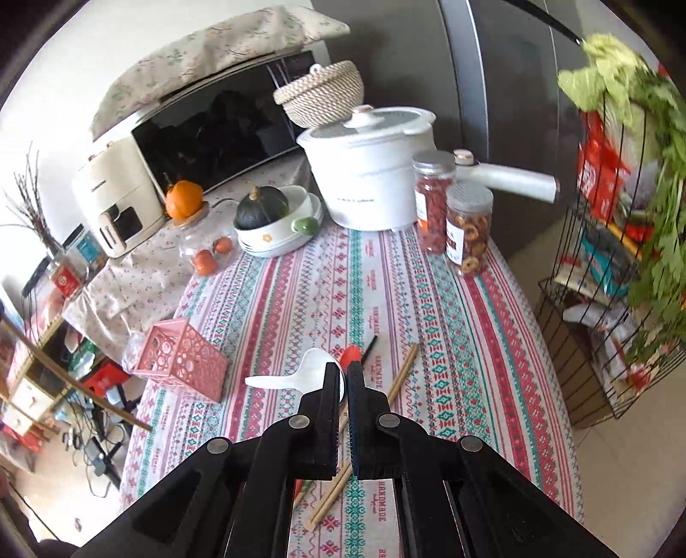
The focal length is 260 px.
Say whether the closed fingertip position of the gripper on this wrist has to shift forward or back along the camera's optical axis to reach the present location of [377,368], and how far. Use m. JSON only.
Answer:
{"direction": "forward", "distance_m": 0.160}

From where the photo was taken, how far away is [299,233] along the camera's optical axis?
0.432 metres

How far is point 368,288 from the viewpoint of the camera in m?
0.370

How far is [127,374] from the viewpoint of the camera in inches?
30.28

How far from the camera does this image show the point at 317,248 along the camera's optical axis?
0.456m

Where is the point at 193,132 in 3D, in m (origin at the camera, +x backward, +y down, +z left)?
(-0.416, -0.368, 0.328)

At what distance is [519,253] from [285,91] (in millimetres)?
792

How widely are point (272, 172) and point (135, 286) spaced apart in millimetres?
489

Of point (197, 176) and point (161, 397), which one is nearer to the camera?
point (161, 397)

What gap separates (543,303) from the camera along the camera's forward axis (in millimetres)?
407

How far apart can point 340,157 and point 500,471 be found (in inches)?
15.05

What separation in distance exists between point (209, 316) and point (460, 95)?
25.22 inches

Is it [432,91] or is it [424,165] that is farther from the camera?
[432,91]

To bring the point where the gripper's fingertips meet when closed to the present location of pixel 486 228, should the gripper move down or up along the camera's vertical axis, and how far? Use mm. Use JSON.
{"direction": "up", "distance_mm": 126}

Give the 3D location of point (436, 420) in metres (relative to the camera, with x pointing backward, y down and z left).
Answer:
(-0.232, 0.117, -0.091)

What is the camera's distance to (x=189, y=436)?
274 millimetres

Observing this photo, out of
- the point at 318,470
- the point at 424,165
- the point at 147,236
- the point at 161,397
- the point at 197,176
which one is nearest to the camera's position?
the point at 318,470

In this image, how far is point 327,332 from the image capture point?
1.109 ft

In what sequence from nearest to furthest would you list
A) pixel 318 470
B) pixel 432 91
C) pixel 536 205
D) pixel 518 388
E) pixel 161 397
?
1. pixel 318 470
2. pixel 518 388
3. pixel 161 397
4. pixel 432 91
5. pixel 536 205

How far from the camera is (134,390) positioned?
0.729m

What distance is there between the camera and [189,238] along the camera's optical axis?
1.446 feet

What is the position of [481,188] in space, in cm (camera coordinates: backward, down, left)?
(-26.8, -13.7, -16.5)

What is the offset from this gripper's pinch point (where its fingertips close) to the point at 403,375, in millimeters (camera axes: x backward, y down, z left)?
(-142, 42, -62)

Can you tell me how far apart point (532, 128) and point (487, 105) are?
0.711 feet

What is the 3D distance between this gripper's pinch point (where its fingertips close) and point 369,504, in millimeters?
165

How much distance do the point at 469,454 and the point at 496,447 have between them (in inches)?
7.69

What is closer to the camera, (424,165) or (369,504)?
(369,504)
